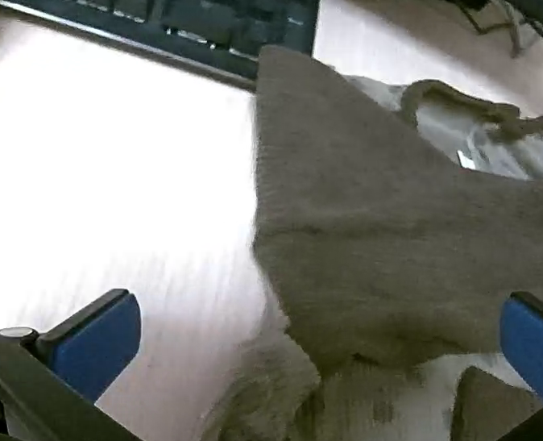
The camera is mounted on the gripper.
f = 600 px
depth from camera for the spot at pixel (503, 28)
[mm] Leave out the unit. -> 494
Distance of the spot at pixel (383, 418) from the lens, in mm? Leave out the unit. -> 225
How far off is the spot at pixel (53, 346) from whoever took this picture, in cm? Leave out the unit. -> 10.0
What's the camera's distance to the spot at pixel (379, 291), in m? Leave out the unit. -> 0.252
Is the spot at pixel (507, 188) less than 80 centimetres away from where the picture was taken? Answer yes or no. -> Yes
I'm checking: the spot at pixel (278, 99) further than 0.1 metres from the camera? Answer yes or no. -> Yes
